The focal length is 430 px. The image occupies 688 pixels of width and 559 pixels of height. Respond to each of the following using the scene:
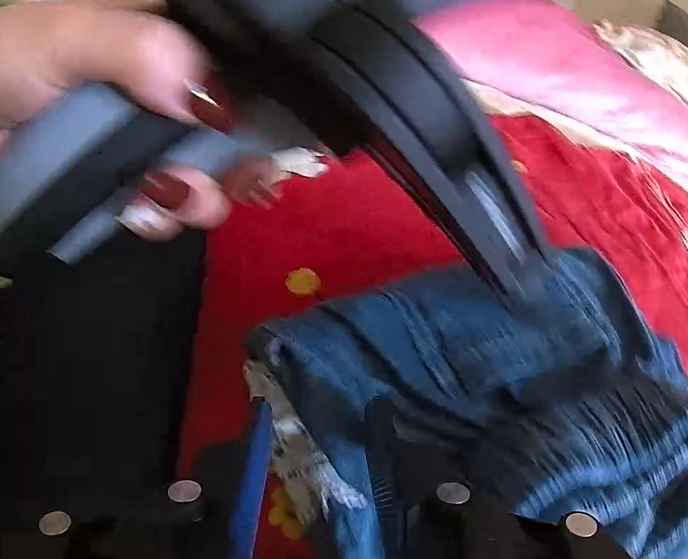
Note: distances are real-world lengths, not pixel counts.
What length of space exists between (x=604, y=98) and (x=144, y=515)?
0.844m

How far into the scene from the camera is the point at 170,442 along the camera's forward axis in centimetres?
17.1

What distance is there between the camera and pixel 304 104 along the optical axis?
0.084 meters

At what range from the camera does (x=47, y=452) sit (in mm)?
129

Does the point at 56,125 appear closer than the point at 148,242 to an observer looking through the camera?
Yes

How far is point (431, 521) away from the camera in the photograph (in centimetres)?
7.2

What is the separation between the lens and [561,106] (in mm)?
645

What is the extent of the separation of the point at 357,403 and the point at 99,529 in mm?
91

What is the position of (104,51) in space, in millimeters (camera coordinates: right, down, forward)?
(-53, -53, 77)

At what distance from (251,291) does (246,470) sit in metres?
0.143

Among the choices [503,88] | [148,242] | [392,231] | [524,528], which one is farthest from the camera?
[503,88]

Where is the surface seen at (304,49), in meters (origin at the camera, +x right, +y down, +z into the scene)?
(-0.006, -0.043, 0.071)

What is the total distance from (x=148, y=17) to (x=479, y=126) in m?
0.076

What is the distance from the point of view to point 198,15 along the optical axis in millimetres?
75

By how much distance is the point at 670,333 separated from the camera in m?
0.252

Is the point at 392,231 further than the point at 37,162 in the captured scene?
Yes

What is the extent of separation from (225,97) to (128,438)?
0.463ft

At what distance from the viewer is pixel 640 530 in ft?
0.347

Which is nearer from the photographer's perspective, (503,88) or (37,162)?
(37,162)

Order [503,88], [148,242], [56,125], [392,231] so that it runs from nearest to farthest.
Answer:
1. [56,125]
2. [148,242]
3. [392,231]
4. [503,88]

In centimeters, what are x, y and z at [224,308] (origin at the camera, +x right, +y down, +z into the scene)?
(-6.2, 1.5, 21.7)

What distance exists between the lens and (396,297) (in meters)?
0.173

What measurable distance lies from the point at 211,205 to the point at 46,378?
0.112m
